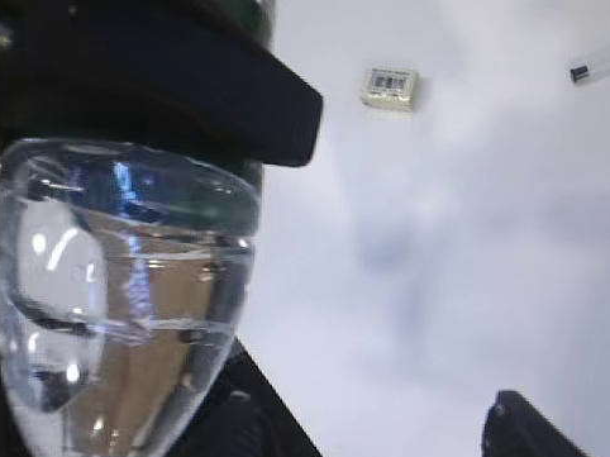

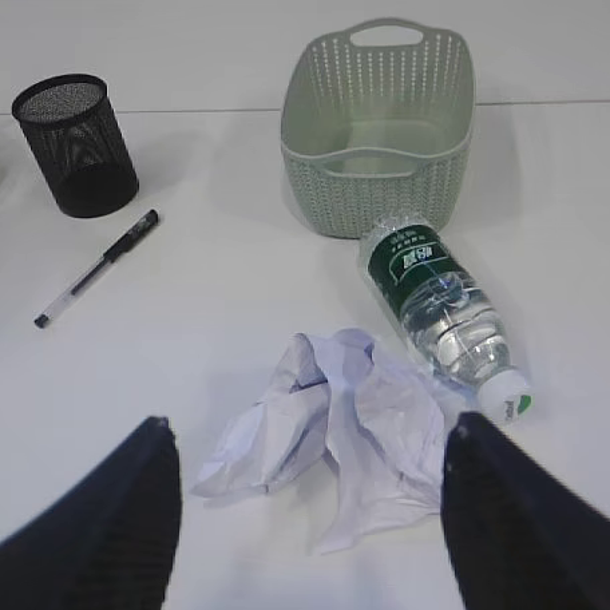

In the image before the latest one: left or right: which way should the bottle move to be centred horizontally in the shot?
right
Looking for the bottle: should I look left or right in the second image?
right
